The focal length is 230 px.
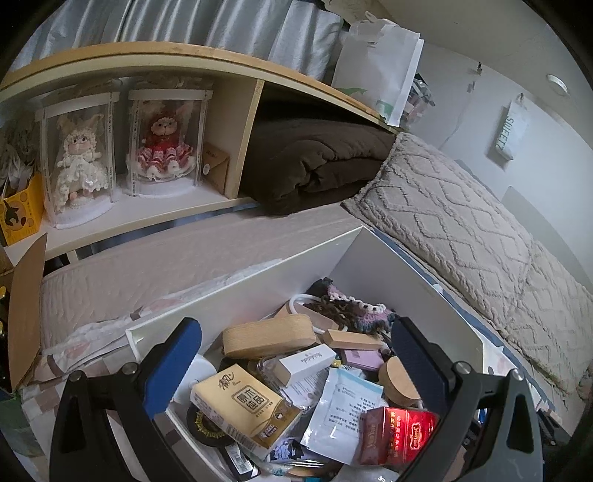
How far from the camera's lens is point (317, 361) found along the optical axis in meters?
0.193

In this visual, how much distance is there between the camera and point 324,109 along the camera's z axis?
1.939 ft

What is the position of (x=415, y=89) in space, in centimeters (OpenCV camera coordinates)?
(44.5, -60.8, 58.2)

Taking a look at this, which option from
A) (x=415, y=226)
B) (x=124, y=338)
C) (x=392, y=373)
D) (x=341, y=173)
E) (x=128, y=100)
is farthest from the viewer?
(x=415, y=226)

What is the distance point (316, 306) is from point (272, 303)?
0.254 feet

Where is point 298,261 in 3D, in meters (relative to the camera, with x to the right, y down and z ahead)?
(0.004, 0.006, 0.213)

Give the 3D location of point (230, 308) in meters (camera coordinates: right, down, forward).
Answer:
(-0.051, 0.043, 0.174)

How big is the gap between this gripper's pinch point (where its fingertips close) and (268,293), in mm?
88

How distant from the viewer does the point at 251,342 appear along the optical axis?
0.600 ft

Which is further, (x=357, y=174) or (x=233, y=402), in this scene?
(x=357, y=174)

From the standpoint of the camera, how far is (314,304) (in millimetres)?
299

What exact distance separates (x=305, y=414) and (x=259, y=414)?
48 mm

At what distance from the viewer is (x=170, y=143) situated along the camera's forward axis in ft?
1.235

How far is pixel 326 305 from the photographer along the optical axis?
29.5cm

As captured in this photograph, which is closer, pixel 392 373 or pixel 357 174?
pixel 392 373

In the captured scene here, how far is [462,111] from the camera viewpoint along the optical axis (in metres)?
0.733

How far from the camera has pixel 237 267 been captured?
34.3 cm

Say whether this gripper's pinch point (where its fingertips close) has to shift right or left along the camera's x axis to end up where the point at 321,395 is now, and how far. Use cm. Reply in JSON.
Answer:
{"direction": "right", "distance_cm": 2.5}

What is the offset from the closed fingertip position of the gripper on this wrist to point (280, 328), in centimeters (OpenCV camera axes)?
(-1.1, 2.8, 5.6)

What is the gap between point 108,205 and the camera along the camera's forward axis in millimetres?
305

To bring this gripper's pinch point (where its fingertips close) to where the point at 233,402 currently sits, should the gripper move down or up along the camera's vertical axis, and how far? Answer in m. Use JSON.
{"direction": "down", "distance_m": 0.070}

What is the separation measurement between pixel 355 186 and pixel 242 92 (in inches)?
16.83

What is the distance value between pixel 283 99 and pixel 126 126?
44.4 centimetres

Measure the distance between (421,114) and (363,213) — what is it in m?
0.559

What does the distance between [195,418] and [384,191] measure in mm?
675

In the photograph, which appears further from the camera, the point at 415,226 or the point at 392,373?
the point at 415,226

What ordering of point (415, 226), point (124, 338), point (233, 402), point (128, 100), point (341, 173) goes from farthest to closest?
point (415, 226)
point (341, 173)
point (128, 100)
point (124, 338)
point (233, 402)
